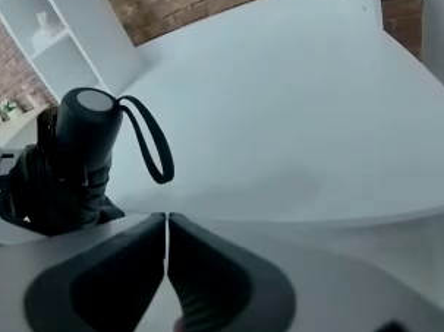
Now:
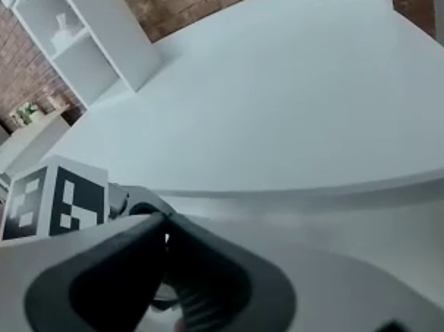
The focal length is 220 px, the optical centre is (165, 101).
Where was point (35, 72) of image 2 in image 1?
[15, 69]
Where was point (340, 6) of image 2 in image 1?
[328, 21]
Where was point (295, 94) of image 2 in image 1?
[277, 114]
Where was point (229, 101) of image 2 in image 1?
[209, 116]
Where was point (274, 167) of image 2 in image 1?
[252, 193]
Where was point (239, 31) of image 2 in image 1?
[224, 40]
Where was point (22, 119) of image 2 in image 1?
[0, 116]
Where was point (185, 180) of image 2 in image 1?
[160, 200]
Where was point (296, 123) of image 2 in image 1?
[277, 146]
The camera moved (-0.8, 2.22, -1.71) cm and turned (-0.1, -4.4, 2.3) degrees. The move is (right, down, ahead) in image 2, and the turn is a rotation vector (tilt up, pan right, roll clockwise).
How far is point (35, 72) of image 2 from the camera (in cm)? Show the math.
Same point in image 1: (15, 69)
Lens distortion: too large to triangulate
Estimated depth ≈ 143.6 cm
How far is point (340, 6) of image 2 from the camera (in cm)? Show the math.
Same point in image 1: (328, 21)
Lens distortion: too large to triangulate
Estimated depth ≈ 44.1 cm
